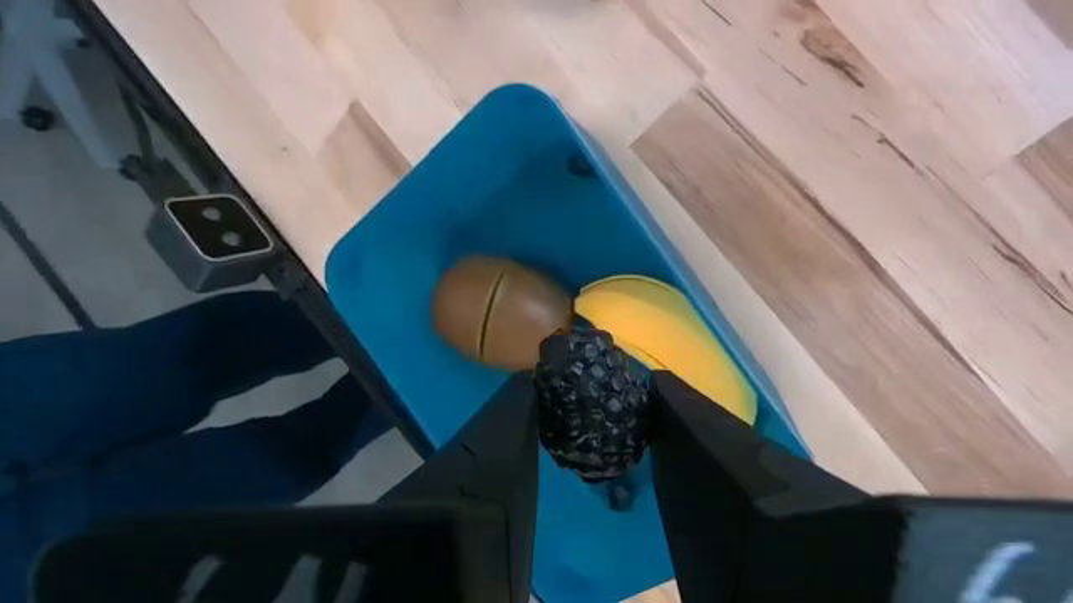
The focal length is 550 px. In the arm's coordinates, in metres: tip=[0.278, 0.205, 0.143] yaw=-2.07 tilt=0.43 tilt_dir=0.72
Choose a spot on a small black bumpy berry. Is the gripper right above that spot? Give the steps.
Small black bumpy berry: at (590, 382)
Going straight down, the gripper lands at: (600, 393)
Gap right in the picture ≈ 0.003 m
Gap up in the picture ≈ 0.007 m
Picture right, in the arm's axes = (cos(yaw), sin(yaw)) = (cos(-2.07), sin(-2.07)) = (-0.479, -0.878)
Picture up, in the arm's axes = (-sin(yaw), cos(yaw)) = (0.878, -0.479)
Move = gap right × picture right + gap up × picture up = 0.003 × (-0.479, -0.878) + 0.007 × (0.878, -0.479) = (0.005, -0.006) m
Goal = tip + move = (0.278, 0.205) + (0.005, -0.006) = (0.283, 0.199) m
Distance to move = √(0.005² + (-0.006)²) = 0.008 m
Lined up (within 0.02 m)? 0.008 < 0.02, so yes
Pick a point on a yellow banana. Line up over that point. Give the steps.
Yellow banana: at (631, 304)
Going straight down, the gripper lands at: (600, 393)
Gap right in the picture ≈ -0.024 m (measured parallel to the ground, though from here the point appears right of the landing spot)
Gap up in the picture ≈ -0.008 m (measured parallel to the ground, though from here the point appears above the landing spot)
Picture right, in the arm's axes = (cos(yaw), sin(yaw)) = (cos(-2.07), sin(-2.07)) = (-0.479, -0.878)
Picture up, in the arm's axes = (-sin(yaw), cos(yaw)) = (0.878, -0.479)
Move = gap right × picture right + gap up × picture up = -0.024 × (-0.479, -0.878) + (-0.008) × (0.878, -0.479) = (0.004, 0.025) m
Goal = tip + move = (0.278, 0.205) + (0.004, 0.025) = (0.282, 0.230) m
Distance to move = √(0.004² + 0.025²) = 0.025 m
Lined up before the move (within 0.02 m)? 0.025 ≥ 0.02, so no
